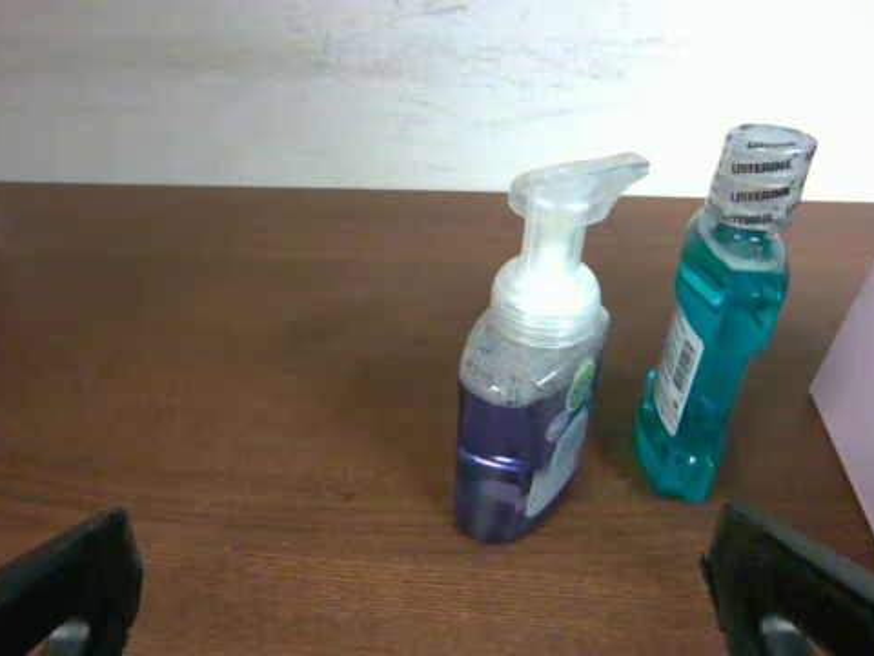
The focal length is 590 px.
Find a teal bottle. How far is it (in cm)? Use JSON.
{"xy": [732, 263], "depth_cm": 23.2}
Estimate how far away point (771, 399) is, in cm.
34.9
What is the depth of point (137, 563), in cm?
9.7
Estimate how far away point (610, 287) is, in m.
0.457
